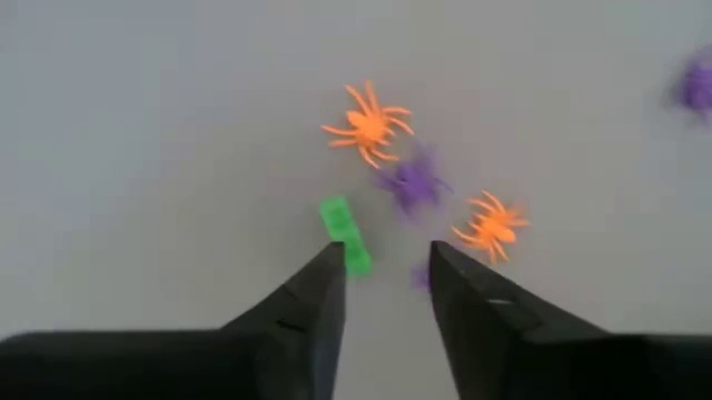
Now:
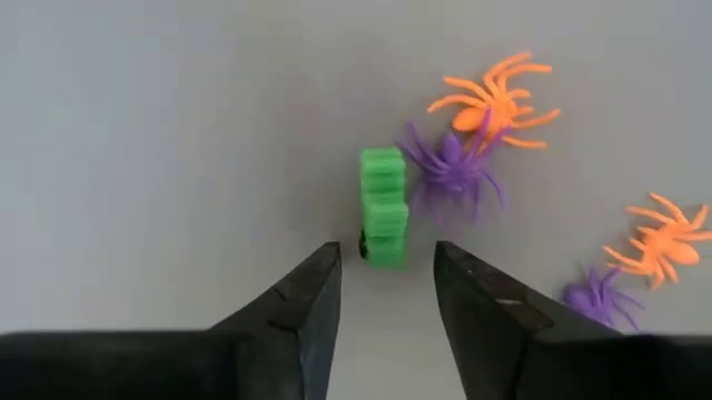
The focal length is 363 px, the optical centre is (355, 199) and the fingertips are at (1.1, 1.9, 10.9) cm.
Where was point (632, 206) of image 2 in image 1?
[471, 198]
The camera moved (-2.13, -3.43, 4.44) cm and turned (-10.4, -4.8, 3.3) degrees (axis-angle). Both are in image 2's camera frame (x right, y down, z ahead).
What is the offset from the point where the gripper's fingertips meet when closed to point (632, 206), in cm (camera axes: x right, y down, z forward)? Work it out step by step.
Same point in image 1: (471, 198)
Lens distortion: small
Corrected for the turn = (471, 198) rotated by (10.4, 4.8, -3.3) degrees = (506, 122)
Disparity in x = 506 - 632 = -126 px
Pixels from centre = 506 - 355 = 151 px
Depth = (focal length * move right - pixels from centre * move ahead) / disparity = (363 * (-2.13) - 151 * 4.44) / (-126) = (-773.19 - 670.44) / (-126) = -1443.63 / (-126) = 11.5 cm
Right of the camera = (x - centre x) * depth / focal length = (632 - 355) * 11.5 / 363 = 8.8 cm
Down from the camera = (y - centre y) * depth / focal length = (206 - 199) * 11.5 / 363 = 0.2 cm
From the fingertips = (right, down, depth) - fingertips = (8.8, 0.2, 11.5) - (1.1, 1.9, 10.9) = (7.7, -1.7, 0.6) cm
Would the fingertips close on that exact spot? no
